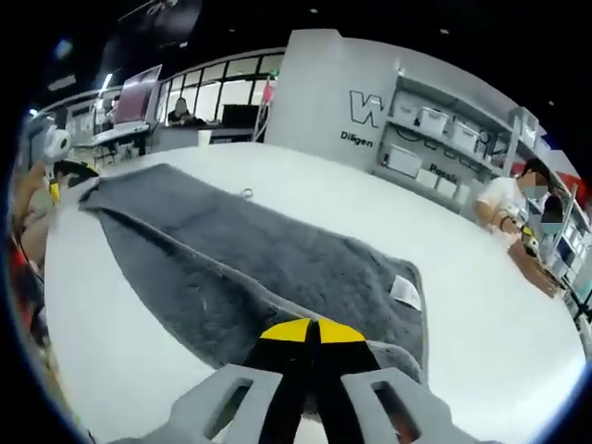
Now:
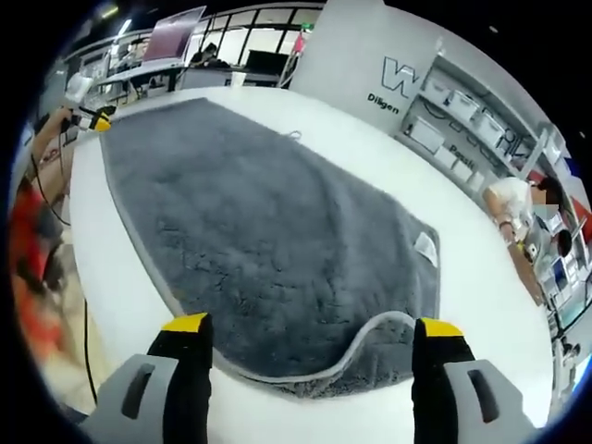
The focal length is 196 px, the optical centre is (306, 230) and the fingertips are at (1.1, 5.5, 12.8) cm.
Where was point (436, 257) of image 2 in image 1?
[418, 298]
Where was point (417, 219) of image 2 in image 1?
[391, 259]
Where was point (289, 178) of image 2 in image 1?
[237, 238]
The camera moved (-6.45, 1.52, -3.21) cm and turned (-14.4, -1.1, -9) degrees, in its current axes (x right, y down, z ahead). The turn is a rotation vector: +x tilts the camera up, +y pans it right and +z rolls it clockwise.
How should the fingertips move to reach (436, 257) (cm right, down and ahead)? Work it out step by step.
In image 1: (418, 298)
Lens distortion: too large to triangulate
Depth ≈ 25.2 cm
Right of the camera ≈ 19.9 cm
Down from the camera ≈ 4.2 cm
From the fingertips = (right, down, depth) - fingertips = (19.9, 4.2, 25.2) - (1.1, 5.5, 12.8) = (18.8, -1.3, 12.4) cm
Between the fingers? no
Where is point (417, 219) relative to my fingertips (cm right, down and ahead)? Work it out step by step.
In image 1: (391, 259)
Lens distortion: too large to triangulate
Depth ≈ 30.3 cm
Right of the camera ≈ 19.4 cm
Down from the camera ≈ -1.8 cm
From the fingertips = (right, down, depth) - fingertips = (19.4, -1.8, 30.3) - (1.1, 5.5, 12.8) = (18.3, -7.3, 17.5) cm
Between the fingers? no
